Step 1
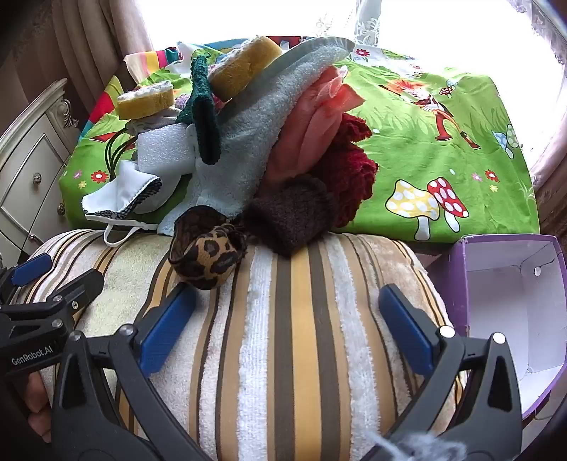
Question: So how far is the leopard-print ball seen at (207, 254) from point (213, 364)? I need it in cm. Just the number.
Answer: 4.9

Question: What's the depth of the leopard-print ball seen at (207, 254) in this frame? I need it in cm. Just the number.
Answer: 9.3

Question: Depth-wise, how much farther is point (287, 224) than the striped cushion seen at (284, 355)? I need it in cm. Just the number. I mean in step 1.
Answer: 5.2

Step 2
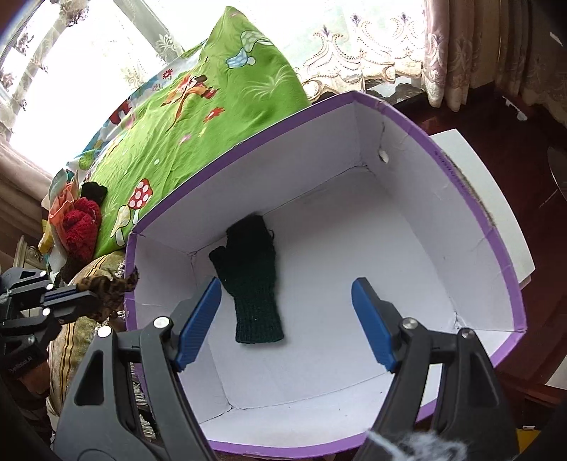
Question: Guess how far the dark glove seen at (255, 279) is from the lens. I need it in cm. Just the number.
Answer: 24.8

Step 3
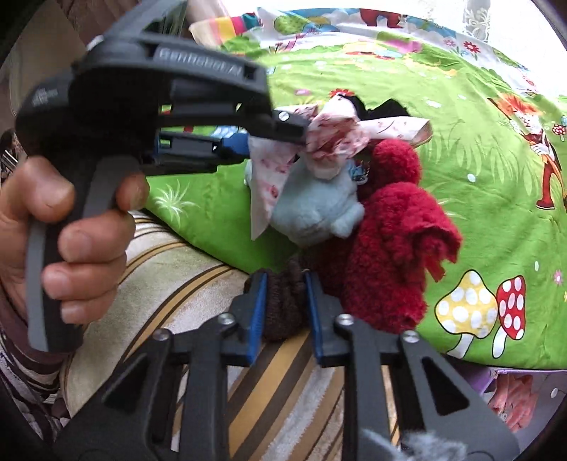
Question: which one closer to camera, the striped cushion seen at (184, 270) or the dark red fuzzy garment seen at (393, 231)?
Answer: dark red fuzzy garment

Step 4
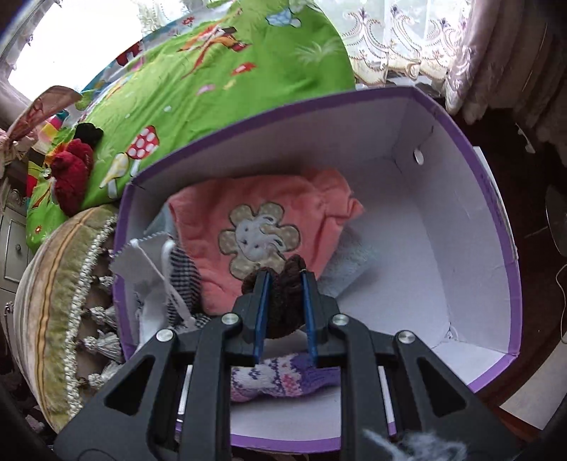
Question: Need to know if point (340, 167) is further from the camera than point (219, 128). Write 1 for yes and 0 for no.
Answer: 1

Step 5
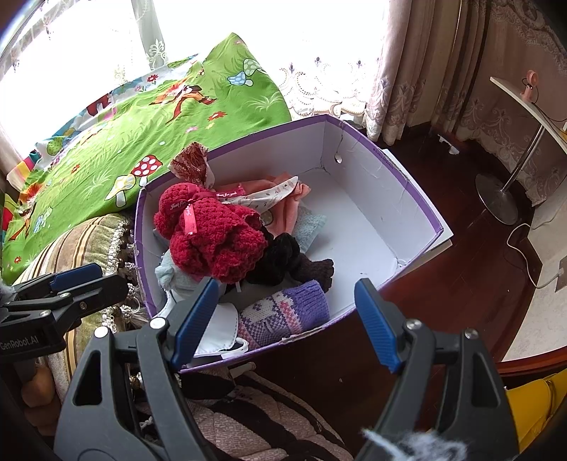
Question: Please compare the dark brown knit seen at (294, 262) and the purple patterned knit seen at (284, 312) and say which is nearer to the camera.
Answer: purple patterned knit

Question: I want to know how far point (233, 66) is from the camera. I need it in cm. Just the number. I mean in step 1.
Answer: 13.6

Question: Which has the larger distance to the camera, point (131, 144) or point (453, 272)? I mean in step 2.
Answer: point (131, 144)

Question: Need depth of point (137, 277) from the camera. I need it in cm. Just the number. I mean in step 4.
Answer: 13.1

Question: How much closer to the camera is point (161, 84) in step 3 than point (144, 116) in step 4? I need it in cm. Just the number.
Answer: 18.0

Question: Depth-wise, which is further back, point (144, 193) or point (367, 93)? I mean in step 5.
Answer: point (367, 93)

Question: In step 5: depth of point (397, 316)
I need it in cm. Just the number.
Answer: 7.7

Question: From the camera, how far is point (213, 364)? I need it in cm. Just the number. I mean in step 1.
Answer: 7.1

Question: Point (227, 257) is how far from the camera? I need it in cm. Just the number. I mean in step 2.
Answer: 27.5

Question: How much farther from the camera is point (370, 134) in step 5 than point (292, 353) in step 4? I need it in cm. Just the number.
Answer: 90.2

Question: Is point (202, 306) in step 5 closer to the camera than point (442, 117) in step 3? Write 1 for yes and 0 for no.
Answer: 1

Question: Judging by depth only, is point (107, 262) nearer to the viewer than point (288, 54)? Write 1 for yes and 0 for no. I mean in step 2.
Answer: 1

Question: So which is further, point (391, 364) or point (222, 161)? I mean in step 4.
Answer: point (222, 161)

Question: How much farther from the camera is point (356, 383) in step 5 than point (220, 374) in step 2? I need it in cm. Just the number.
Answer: 42.8

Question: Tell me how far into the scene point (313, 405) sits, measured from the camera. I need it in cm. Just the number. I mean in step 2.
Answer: 16.9

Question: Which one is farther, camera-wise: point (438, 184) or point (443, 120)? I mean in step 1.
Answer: point (443, 120)

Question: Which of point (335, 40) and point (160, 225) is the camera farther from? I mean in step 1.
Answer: point (160, 225)

